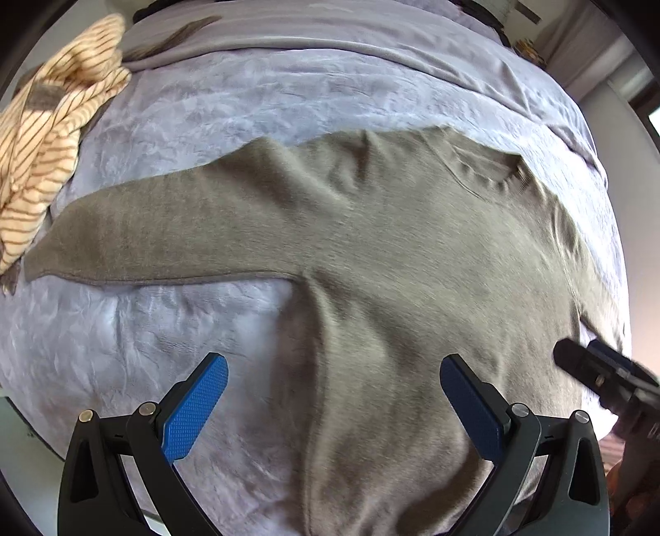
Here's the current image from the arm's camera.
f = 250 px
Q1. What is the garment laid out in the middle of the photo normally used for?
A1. It is normally worn on the upper body for warmth and covering.

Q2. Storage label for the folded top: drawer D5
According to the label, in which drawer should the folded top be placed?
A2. The folded top should be placed in drawer D5.

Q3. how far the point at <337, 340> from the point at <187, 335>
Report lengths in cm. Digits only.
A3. 13.2

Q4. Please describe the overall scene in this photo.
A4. A plain olive-grey long-sleeved top is spread out on a pale lavender bed cover, with one sleeve extended to the left. A striped cloth in cream and dark tones lies bunched at the upper left. Dark gripper fingers with blue pads reach in from the bottom, and another dark mechanical part is visible at the right.

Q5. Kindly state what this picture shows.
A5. The picture shows a long-sleeved olive-grey top laid on a pale lavender bed cover, with dark gripper fingers in the foreground.

